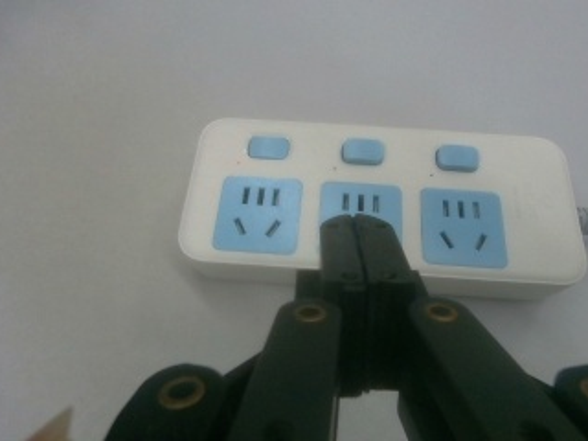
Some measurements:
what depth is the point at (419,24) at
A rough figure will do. 25 centimetres
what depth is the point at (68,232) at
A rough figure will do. 20 centimetres
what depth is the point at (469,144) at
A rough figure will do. 18 centimetres
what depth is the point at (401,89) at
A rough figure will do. 23 centimetres
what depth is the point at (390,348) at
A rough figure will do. 8 centimetres
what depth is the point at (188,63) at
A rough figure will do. 24 centimetres
